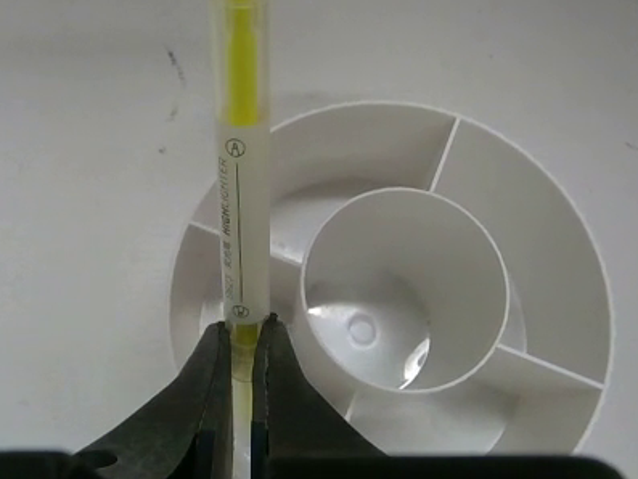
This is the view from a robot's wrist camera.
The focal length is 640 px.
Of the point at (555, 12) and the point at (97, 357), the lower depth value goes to the point at (97, 357).
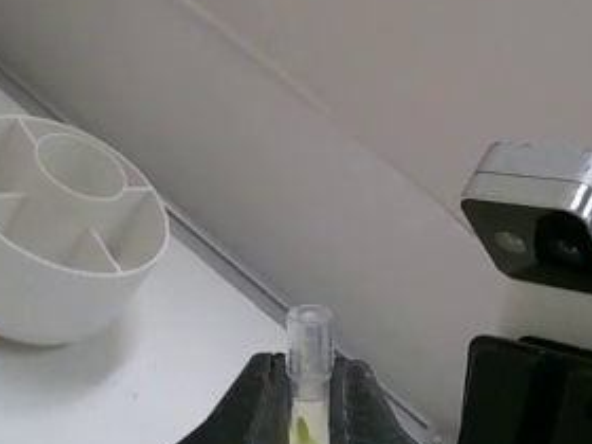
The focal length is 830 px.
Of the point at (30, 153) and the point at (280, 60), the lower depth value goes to the point at (30, 153).
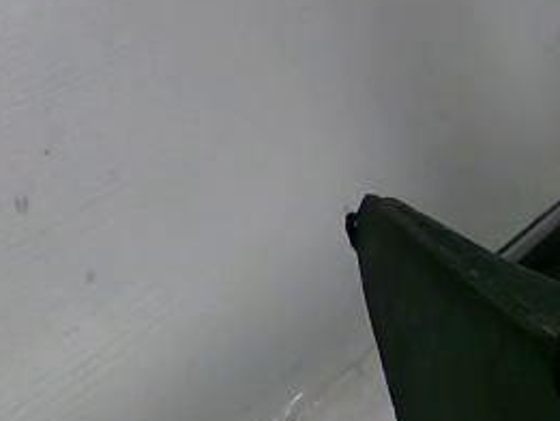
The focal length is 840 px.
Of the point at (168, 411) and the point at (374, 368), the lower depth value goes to the point at (168, 411).
